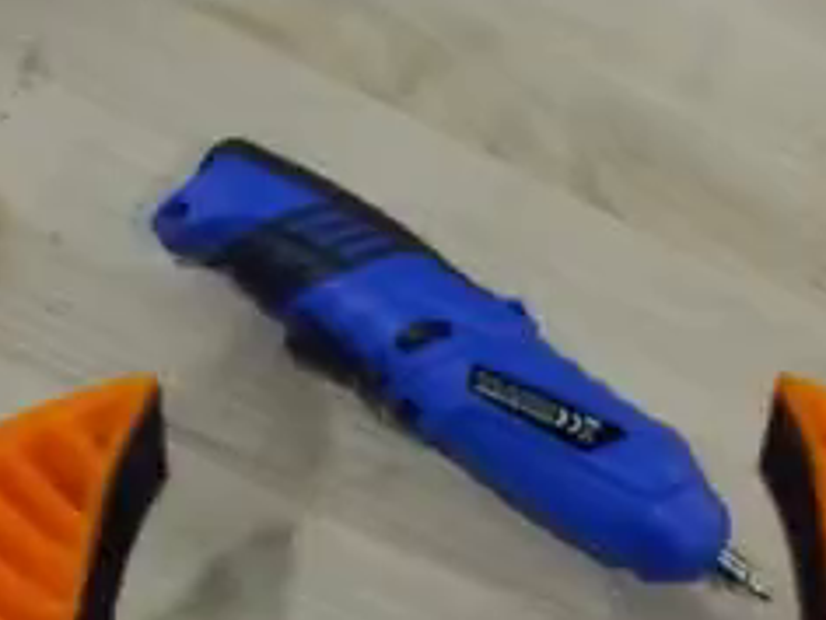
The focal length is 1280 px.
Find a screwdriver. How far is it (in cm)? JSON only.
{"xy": [446, 376], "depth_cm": 38.6}
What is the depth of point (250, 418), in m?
0.415
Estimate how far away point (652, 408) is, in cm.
44.0
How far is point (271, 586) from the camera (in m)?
0.406
